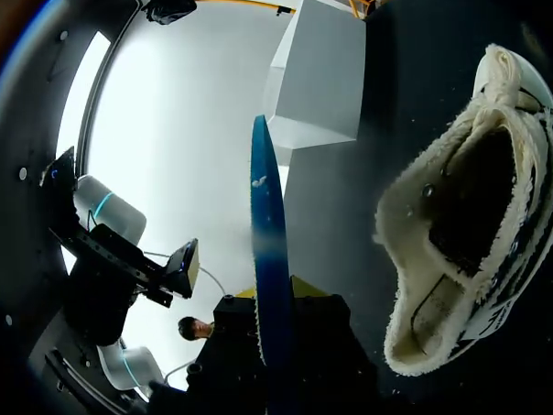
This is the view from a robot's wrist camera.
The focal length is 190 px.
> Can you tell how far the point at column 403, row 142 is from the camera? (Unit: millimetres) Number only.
188
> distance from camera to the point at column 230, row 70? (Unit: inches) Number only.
46.9
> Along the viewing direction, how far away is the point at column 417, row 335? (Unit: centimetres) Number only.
11.3
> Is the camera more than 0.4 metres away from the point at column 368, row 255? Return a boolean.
false
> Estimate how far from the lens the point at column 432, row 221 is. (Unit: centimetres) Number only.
8.5
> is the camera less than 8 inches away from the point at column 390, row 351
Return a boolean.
true
